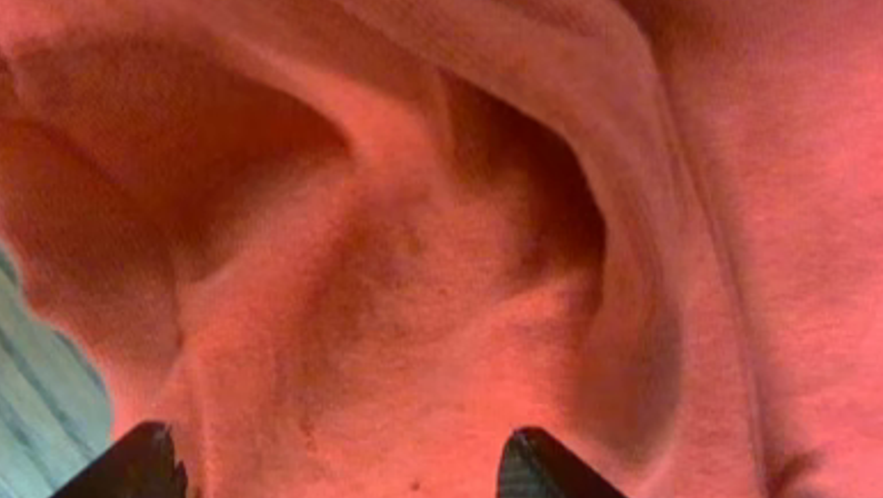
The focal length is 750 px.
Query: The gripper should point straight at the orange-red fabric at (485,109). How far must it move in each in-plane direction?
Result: right: 0.024 meters, then up: 0.033 meters
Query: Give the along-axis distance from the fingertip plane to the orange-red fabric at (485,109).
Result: about 0.045 meters
